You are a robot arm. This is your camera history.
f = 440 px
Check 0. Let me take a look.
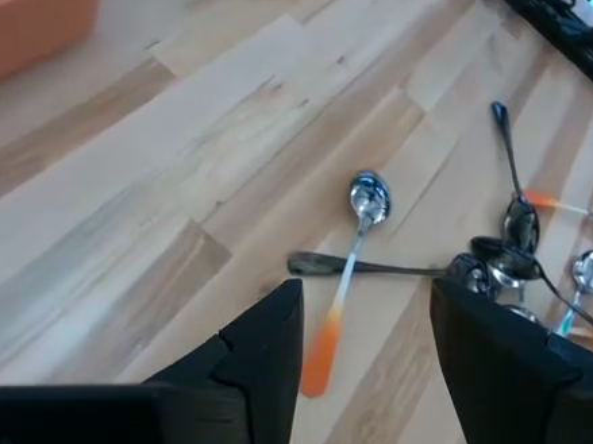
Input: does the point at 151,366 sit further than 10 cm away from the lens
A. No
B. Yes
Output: B
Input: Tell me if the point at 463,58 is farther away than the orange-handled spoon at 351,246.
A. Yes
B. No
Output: A
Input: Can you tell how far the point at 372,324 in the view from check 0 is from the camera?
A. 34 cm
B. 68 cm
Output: A
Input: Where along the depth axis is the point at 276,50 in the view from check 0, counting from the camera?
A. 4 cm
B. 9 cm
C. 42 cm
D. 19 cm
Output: C
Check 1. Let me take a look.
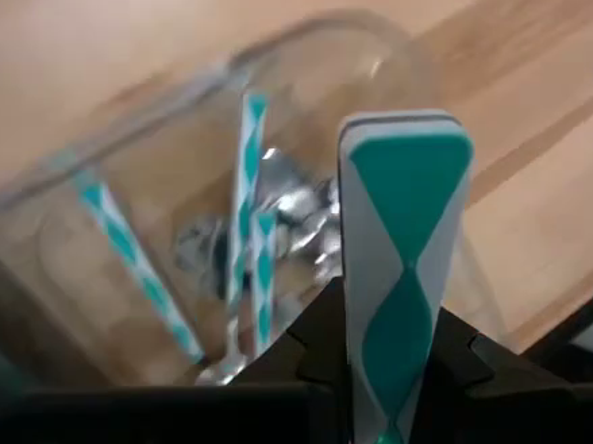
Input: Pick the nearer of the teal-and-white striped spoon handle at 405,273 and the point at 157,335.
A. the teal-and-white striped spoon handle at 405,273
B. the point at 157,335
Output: A
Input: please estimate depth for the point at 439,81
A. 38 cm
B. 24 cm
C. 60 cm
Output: B
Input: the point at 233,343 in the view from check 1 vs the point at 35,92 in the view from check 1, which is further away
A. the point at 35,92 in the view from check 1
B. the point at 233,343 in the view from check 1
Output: B
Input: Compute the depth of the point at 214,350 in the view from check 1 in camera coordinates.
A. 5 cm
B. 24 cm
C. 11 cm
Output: B
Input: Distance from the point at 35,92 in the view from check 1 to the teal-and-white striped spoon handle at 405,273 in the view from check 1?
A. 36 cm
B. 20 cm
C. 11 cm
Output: B
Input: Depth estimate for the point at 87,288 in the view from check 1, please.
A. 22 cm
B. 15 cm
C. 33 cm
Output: A
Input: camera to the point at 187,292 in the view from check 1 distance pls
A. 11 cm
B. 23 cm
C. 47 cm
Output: B
